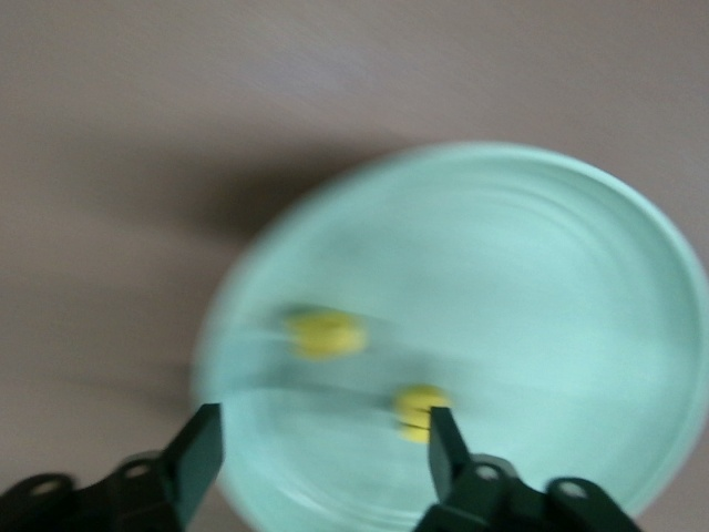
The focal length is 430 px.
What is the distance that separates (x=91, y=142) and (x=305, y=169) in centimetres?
7.8

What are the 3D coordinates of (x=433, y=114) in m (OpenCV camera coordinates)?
(0.028, -0.057, 0.159)

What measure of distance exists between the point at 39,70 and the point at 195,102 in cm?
5.3

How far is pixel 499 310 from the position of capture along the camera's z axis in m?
0.180

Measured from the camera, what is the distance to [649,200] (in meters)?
0.173

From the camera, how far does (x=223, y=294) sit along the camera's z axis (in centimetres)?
17.4

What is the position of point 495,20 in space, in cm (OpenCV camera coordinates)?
(4.9, -8.8, 15.1)

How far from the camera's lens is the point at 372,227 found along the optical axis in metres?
0.160

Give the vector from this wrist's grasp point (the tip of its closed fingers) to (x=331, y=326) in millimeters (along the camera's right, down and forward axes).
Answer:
(1, -36, 9)

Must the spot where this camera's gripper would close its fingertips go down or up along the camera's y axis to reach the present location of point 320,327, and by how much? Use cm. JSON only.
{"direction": "up", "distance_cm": 3.6}

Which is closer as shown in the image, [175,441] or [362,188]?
[175,441]

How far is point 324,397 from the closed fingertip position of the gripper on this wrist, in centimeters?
2.2

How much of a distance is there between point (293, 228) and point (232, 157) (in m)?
0.034

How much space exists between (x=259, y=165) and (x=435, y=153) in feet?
0.215

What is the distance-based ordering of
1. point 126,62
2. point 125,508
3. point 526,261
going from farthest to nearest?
point 526,261 > point 126,62 > point 125,508

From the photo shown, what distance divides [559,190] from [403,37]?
0.079 metres

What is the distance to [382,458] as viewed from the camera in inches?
7.79

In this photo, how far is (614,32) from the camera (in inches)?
6.07

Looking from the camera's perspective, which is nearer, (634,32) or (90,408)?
(634,32)

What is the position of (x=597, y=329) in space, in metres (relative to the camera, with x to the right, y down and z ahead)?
(0.104, 0.027, 0.185)

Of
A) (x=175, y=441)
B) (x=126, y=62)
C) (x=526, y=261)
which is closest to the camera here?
(x=175, y=441)

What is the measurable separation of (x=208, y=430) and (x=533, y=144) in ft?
0.508

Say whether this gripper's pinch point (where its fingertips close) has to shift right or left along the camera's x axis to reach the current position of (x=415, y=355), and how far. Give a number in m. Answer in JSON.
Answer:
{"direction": "right", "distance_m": 0.036}

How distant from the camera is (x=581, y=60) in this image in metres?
0.156

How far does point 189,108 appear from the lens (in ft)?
0.503

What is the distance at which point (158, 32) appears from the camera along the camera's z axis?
0.145 metres
